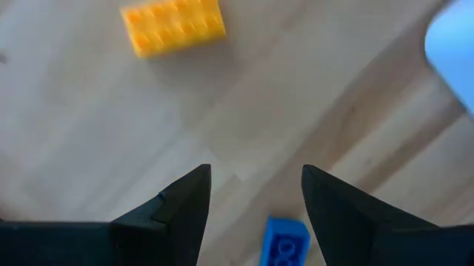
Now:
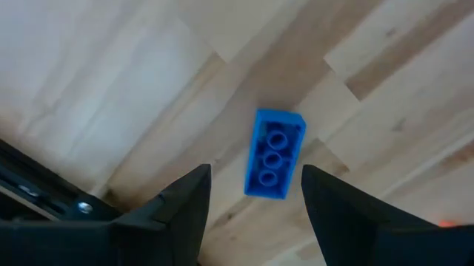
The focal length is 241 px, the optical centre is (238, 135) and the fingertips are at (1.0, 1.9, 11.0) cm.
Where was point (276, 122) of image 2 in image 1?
[285, 234]
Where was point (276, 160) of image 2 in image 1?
[286, 263]
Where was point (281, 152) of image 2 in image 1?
[290, 258]
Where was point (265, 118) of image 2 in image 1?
[276, 230]
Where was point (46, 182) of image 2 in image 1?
out of view
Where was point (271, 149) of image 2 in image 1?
[281, 255]
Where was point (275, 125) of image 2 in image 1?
[285, 235]
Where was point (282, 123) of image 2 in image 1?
[290, 234]
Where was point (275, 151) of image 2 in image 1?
[285, 257]
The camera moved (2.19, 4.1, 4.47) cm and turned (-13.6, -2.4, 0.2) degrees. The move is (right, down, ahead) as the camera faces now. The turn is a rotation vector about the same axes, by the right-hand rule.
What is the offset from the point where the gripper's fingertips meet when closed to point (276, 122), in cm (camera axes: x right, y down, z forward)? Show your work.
Same point in image 1: (285, 234)
Lens distortion: small
Corrected for the turn = (285, 234) rotated by (13.6, 2.4, -0.2) degrees = (292, 172)
Shift in y = 172 − 122 = 50 px
Pixels from centre = 172 − 135 = 37 px
Depth = (focal length × move down − pixels from centre × move ahead) ÷ shift = (241 × 4.1 − 37 × 4.47) ÷ 50 = (988.1 − 165.39) ÷ 50 = 822.71 ÷ 50 = 16.5 cm
Right of the camera = (x − centre x) × depth ÷ focal length = (276 − 238) × 16.5 ÷ 241 = 2.6 cm
Down from the camera = (y − centre y) × depth ÷ focal length = (122 − 135) × 16.5 ÷ 241 = -0.9 cm
Offset = (right, down, depth) − fingertips = (2.6, -0.9, 16.5) − (1.0, 1.9, 11.0) = (1.6, -2.8, 5.5) cm
Between the fingers? no
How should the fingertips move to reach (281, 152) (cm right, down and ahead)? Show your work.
Same point in image 1: (290, 258)
Lens distortion: small
Corrected for the turn = (290, 258) rotated by (13.6, 2.4, -0.2) degrees = (296, 193)
Shift in y = 193 − 152 = 41 px
Pixels from centre = 193 − 135 = 58 px
Depth = (focal length × move down − pixels from centre × move ahead) ÷ shift = (241 × 4.1 − 58 × 4.47) ÷ 41 = (988.1 − 259.26) ÷ 41 = 728.84 ÷ 41 = 17.8 cm
Right of the camera = (x − centre x) × depth ÷ focal length = (281 − 238) × 17.8 ÷ 241 = 3.2 cm
Down from the camera = (y − centre y) × depth ÷ focal length = (152 − 135) × 17.8 ÷ 241 = 1.3 cm
Offset = (right, down, depth) − fingertips = (3.2, 1.3, 17.8) − (1.0, 1.9, 11.0) = (2.2, -0.6, 6.8) cm
Between the fingers? no
